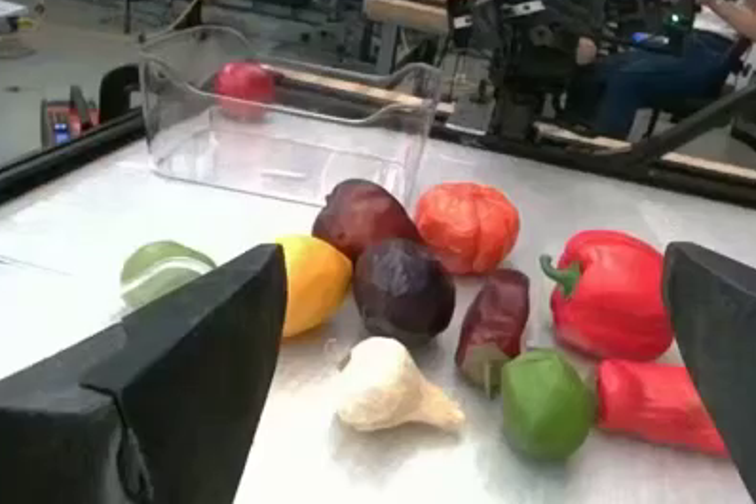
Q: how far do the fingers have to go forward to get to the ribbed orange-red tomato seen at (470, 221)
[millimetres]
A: 315 millimetres.
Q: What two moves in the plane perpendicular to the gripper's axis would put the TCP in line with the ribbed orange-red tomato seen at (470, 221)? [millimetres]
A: Right by 26 millimetres, down by 136 millimetres.
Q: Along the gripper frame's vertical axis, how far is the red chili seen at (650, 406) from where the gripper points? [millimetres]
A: Down by 178 millimetres.
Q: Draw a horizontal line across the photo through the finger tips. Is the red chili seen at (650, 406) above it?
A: No.
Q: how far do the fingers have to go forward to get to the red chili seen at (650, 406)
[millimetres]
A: 170 millimetres.
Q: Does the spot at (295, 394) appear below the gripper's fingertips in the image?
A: Yes.
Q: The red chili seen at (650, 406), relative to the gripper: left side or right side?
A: Right.
